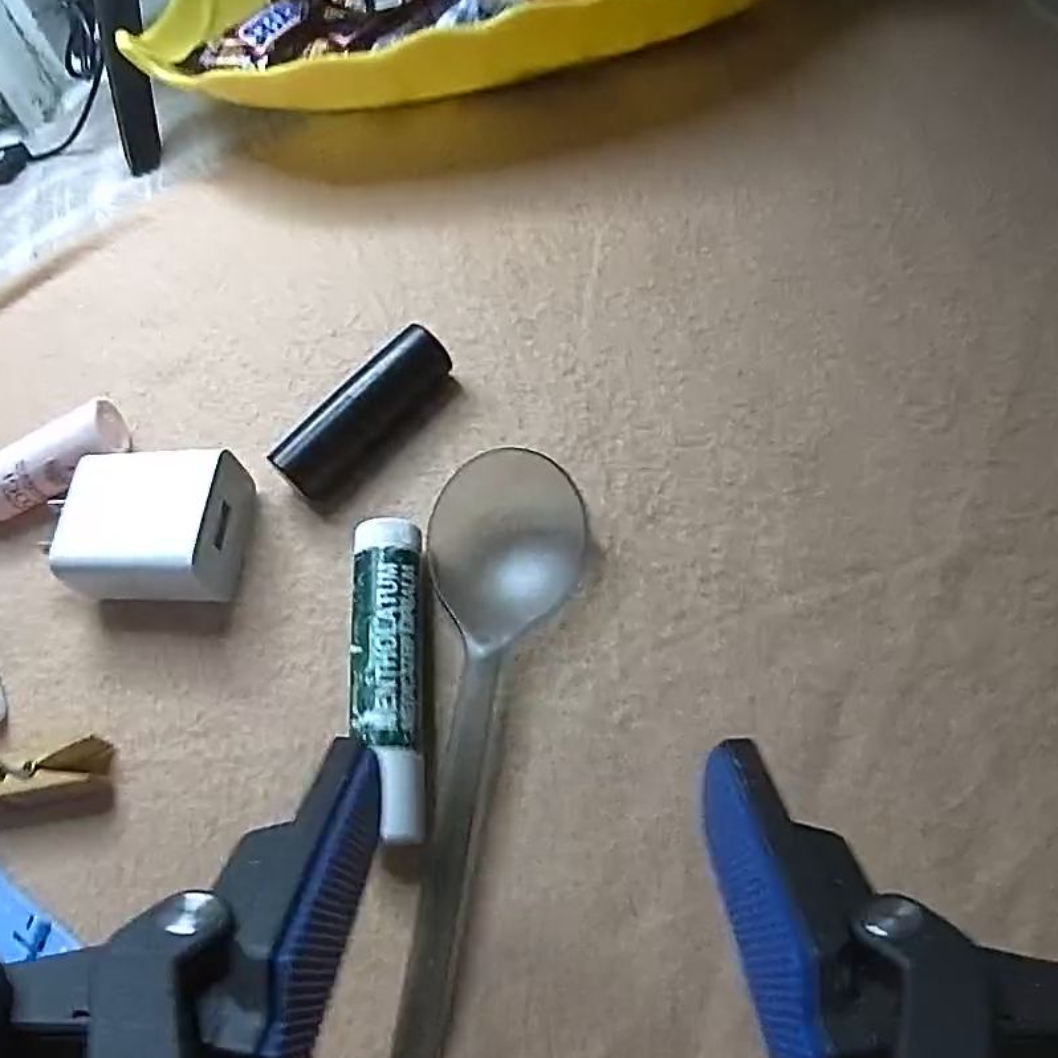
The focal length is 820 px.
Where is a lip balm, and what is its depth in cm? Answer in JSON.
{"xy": [385, 544], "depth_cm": 17.7}
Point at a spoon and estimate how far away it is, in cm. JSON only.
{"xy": [509, 515], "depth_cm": 19.2}
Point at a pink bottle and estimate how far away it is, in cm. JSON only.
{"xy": [23, 472], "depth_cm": 20.3}
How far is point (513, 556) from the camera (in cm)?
18.7
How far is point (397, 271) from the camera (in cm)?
23.4
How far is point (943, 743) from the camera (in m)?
0.154
